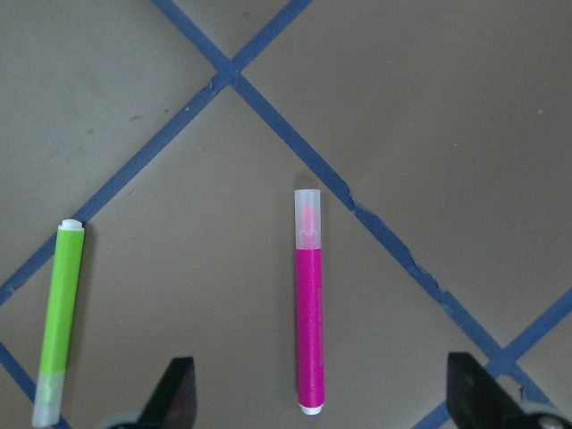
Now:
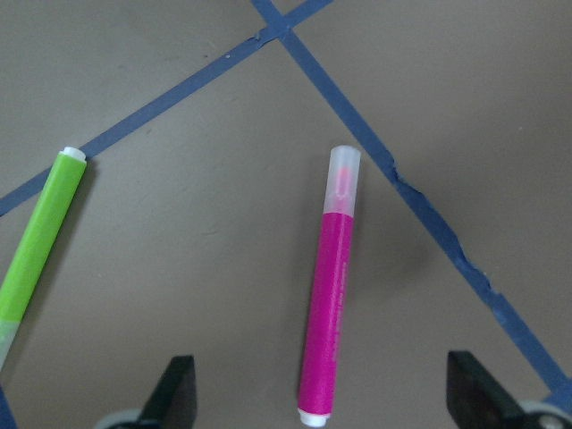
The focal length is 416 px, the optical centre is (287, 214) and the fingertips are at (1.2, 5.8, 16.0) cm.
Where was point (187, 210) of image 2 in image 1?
[180, 257]
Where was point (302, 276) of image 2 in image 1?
[285, 299]
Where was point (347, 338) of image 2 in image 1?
[330, 343]
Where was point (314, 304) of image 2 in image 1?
[299, 323]
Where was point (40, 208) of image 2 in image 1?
[57, 281]
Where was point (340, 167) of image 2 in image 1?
[305, 208]
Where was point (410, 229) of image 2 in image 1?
[370, 247]
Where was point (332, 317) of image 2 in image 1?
[315, 334]
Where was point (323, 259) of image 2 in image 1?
[301, 288]
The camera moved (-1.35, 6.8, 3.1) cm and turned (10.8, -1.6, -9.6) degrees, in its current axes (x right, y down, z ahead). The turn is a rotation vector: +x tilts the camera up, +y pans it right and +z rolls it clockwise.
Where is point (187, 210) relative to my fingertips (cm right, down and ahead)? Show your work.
Same point in image 1: (180, 257)
Lens distortion: small
With the camera's turn undone = (180, 257) rotated by (-10.8, 1.6, 9.6) degrees = (176, 319)
Disparity in y = 319 - 210 = 109 px
Pixels from centre = 319 - 214 = 105 px
Depth = (focal length × move down - pixels from centre × move ahead) / disparity = (416 × 6.8 - 105 × 3.1) / 109 = (2828.8 - 325.5) / 109 = 2503.3 / 109 = 23.0 cm
Right of the camera = (x - centre x) × depth / focal length = (187 - 287) × 23.0 / 416 = -5.5 cm
Down from the camera = (y - centre y) × depth / focal length = (210 - 214) × 23.0 / 416 = -0.2 cm
Offset = (right, down, depth) - fingertips = (-5.5, -0.2, 23.0) - (1.2, 5.8, 16.0) = (-6.7, -6.0, 7.0) cm
If I closed now, would that point be between the fingertips? no
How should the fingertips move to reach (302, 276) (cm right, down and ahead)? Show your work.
Same point in image 1: (285, 299)
Lens distortion: small
With the camera's turn undone = (285, 299) rotated by (-10.8, 1.6, 9.6) degrees = (275, 384)
Disparity in y = 384 - 276 = 108 px
Pixels from centre = 384 - 214 = 170 px
Depth = (focal length × move down - pixels from centre × move ahead) / disparity = (416 × 6.8 - 170 × 3.1) / 108 = (2828.8 - 527) / 108 = 2301.8 / 108 = 21.3 cm
Right of the camera = (x - centre x) × depth / focal length = (302 - 287) × 21.3 / 416 = 0.8 cm
Down from the camera = (y - centre y) × depth / focal length = (276 - 214) × 21.3 / 416 = 3.2 cm
Offset = (right, down, depth) - fingertips = (0.8, 3.2, 21.3) - (1.2, 5.8, 16.0) = (-0.4, -2.6, 5.3) cm
If I closed now, would that point be between the fingertips? no
